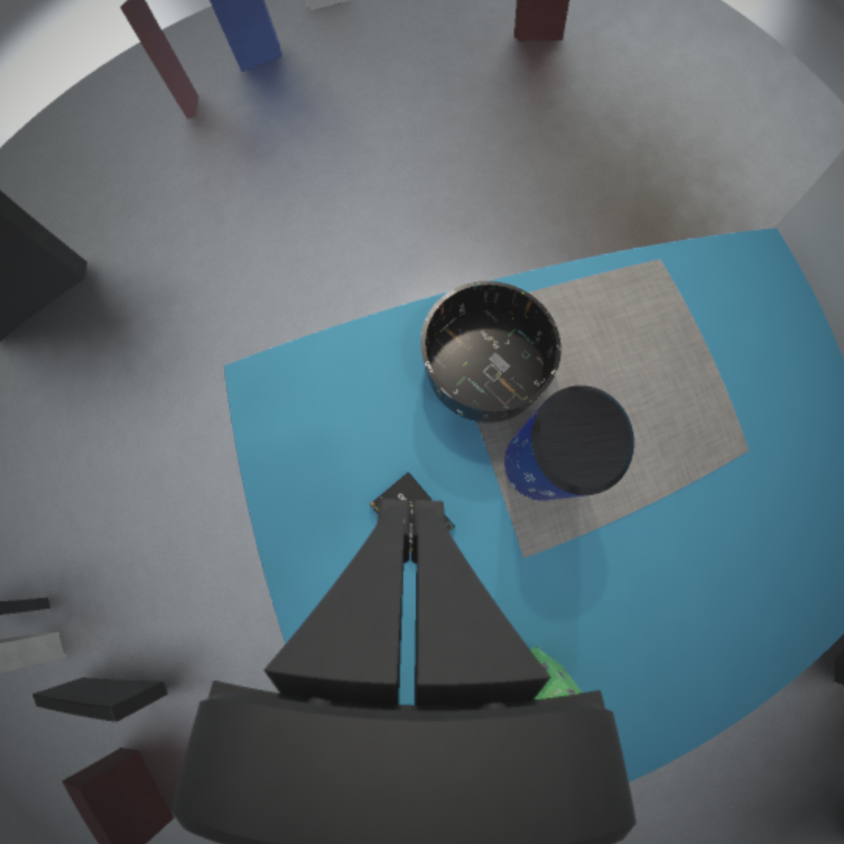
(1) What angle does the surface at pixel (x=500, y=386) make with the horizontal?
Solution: 0 degrees
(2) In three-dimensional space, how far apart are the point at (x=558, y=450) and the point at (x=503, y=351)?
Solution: 6.2 in
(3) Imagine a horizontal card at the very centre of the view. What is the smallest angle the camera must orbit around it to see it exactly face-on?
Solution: 13 degrees
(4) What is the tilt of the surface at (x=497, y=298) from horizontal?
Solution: 88 degrees
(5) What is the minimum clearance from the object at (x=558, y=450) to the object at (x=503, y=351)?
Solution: 0.4 in
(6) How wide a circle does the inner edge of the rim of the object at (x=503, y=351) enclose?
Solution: 4.2 in
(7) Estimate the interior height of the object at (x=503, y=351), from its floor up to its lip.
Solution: 1.7 in
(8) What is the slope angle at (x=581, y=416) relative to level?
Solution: 0 degrees
